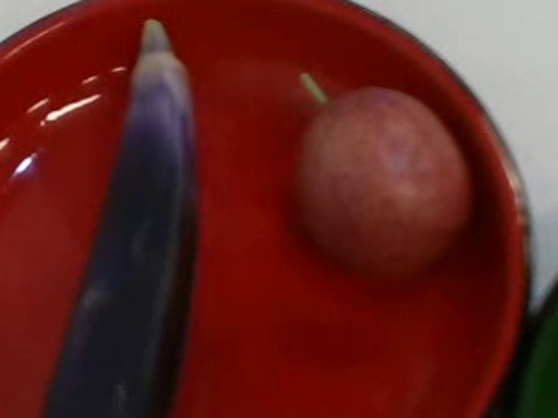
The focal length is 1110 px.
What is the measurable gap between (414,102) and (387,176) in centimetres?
3.4

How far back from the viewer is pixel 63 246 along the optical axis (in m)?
0.435

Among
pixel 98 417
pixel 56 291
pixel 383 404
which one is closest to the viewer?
pixel 98 417

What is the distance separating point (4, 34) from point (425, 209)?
220 millimetres

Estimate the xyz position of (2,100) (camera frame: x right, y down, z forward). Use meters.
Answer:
(-0.112, -0.044, 0.450)

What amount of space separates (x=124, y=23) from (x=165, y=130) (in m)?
0.062

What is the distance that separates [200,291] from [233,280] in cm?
1.3

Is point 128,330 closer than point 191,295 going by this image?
Yes

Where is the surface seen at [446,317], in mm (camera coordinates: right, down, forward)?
(59, 39, 401)

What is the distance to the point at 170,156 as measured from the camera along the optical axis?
412 mm

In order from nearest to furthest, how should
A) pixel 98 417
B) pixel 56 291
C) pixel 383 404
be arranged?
pixel 98 417, pixel 383 404, pixel 56 291

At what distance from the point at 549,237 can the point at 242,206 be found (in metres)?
0.114

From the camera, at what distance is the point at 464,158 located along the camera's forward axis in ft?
1.317

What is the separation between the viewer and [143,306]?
38.1 centimetres

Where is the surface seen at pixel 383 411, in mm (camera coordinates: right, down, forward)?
(37, 71, 391)

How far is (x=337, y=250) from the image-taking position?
1.278 feet

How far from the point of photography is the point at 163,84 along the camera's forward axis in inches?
16.71

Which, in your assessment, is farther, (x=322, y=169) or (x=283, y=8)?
(x=283, y=8)

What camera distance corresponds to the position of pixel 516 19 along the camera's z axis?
18.41 inches

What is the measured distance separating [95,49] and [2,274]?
10.0 cm

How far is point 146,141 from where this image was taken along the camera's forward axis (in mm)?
415

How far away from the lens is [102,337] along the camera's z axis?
1.234ft

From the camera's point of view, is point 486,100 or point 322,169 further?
point 486,100
